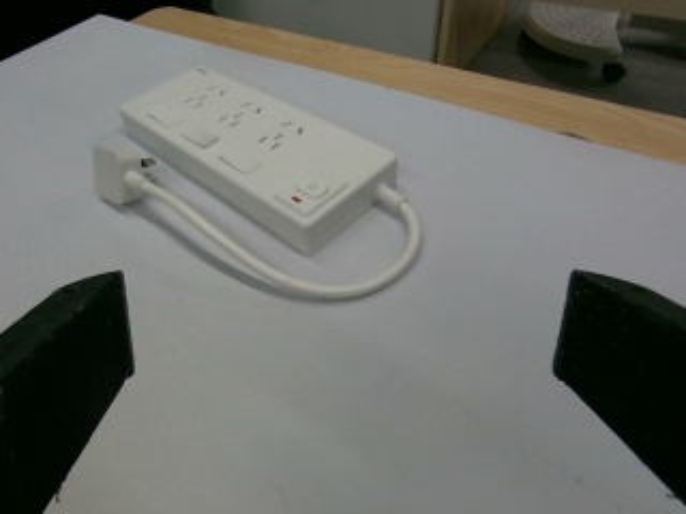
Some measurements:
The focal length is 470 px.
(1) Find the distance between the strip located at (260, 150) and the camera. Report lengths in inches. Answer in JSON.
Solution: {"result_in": 12.1}
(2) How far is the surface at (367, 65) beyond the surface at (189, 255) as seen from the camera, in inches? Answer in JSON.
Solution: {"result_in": 7.8}
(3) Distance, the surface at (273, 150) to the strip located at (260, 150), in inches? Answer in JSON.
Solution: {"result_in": 0.3}
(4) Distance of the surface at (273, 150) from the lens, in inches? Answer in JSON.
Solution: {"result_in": 12.1}
